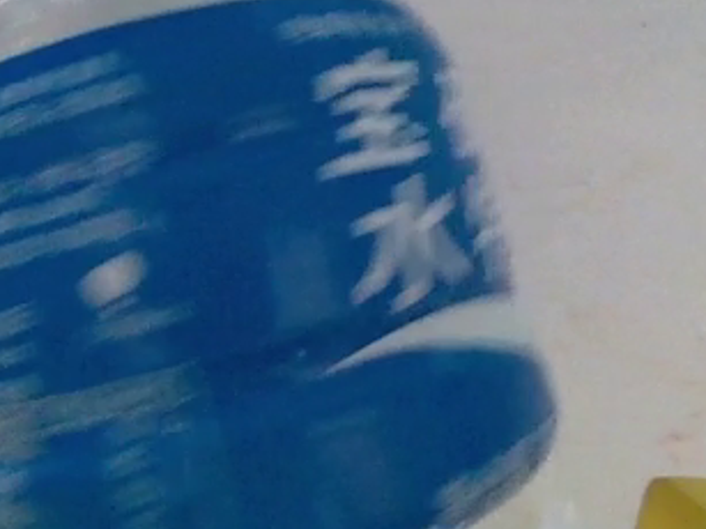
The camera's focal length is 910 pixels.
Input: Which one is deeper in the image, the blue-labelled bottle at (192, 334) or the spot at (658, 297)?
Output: The spot at (658, 297)
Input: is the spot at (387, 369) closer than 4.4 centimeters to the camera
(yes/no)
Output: No
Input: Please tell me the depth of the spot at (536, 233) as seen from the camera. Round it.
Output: About 14 centimeters
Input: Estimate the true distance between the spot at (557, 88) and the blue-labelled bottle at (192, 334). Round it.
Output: About 9 centimeters
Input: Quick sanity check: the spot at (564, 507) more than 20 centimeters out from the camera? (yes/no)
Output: No
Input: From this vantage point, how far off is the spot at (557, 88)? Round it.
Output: About 14 centimeters
